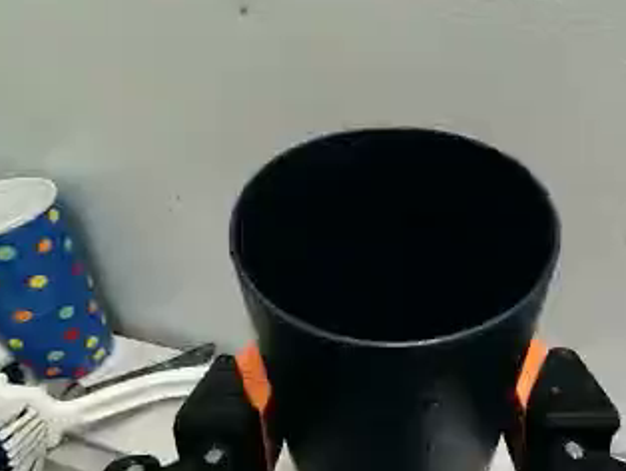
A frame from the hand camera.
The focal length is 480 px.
Q1. Between the point at (x=513, y=84) and the spotted mug at (x=32, y=290), which is nearer the lens?
A1. point at (x=513, y=84)

Q2. Who's farther from the camera here, the point at (x=60, y=366) or the point at (x=216, y=86)?
A2. point at (x=60, y=366)

Q3. Distance of the point at (x=206, y=58) from the lens, in cm? Just the number.
A3. 26.8

